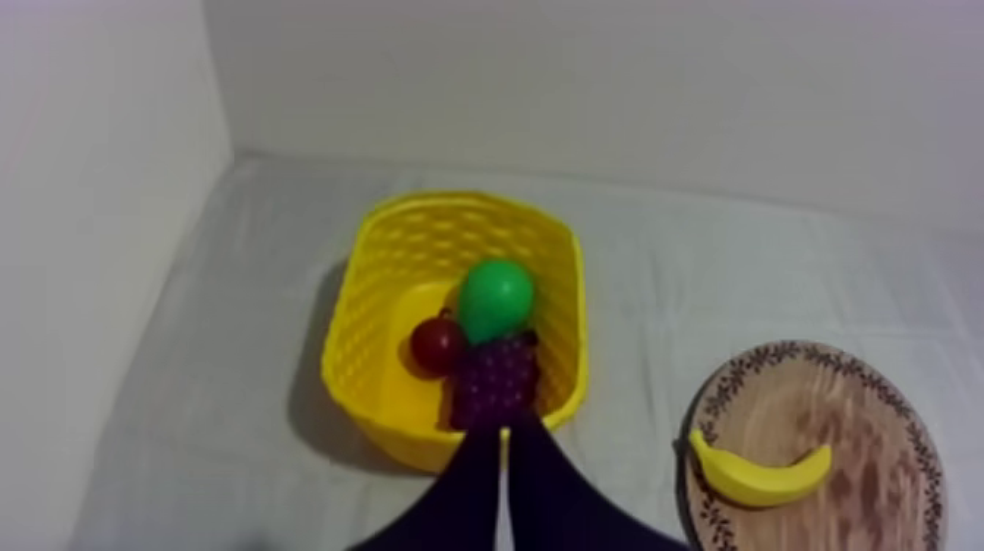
Input: Which of the banana or the green round fruit seen at (497,289) could be slid right, as the camera sees it, without getting any closer to the other?
Output: The banana.
Input: With x increasing toward the image's left edge, which of the green round fruit seen at (497,289) or the banana has the larger x?
Output: The green round fruit.
Input: Looking from the bottom of the picture upward, is the banana seen later than the green round fruit seen at (497,289)?
Output: No.
Input: Would pulling the round wooden board seen at (794,399) to the right bring it closer to the centre of the photo?
Output: No.
Input: Which side should I shove the round wooden board seen at (794,399) from, left or right, so it slides out of the frame across the closer side edge?
Output: Left.
